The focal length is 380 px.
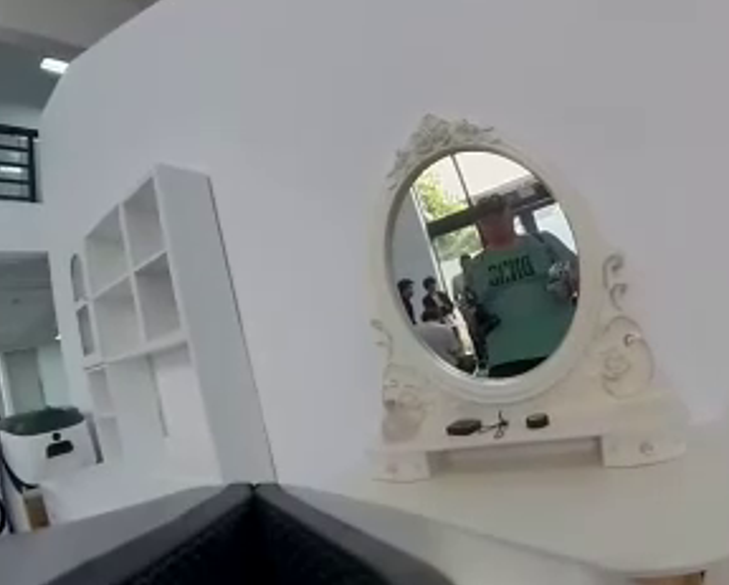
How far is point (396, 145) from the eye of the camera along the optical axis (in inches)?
41.42

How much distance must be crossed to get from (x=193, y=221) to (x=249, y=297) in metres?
0.354

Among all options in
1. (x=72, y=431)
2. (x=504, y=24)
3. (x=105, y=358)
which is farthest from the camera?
(x=72, y=431)

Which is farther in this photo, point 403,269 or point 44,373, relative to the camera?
point 44,373

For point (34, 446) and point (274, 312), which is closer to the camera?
point (274, 312)

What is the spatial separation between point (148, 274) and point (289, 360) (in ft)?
2.135

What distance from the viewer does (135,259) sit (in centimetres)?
127.6

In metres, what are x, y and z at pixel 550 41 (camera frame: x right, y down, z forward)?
(0.481, -0.591, 0.845)

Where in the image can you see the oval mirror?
(497, 264)

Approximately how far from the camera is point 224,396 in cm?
120.3

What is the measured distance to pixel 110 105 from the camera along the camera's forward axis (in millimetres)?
1770

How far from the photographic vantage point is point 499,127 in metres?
0.923

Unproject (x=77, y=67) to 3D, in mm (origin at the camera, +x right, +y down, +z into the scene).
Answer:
(-1963, -1707, 2009)

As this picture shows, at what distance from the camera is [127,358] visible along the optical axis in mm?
1381

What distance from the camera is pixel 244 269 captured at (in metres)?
1.339

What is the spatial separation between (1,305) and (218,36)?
12.937ft

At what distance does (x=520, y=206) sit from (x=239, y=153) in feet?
3.163

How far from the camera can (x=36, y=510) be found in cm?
126.0
